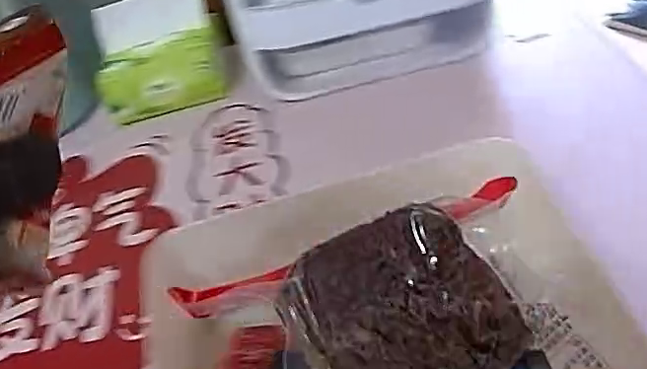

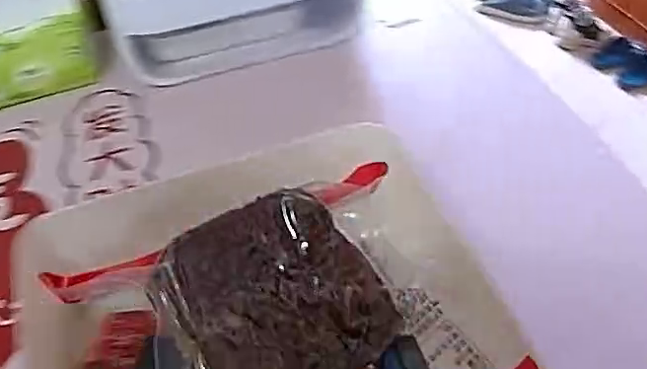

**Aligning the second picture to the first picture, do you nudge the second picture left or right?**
right

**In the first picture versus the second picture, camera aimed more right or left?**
left

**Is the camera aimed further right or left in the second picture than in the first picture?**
right

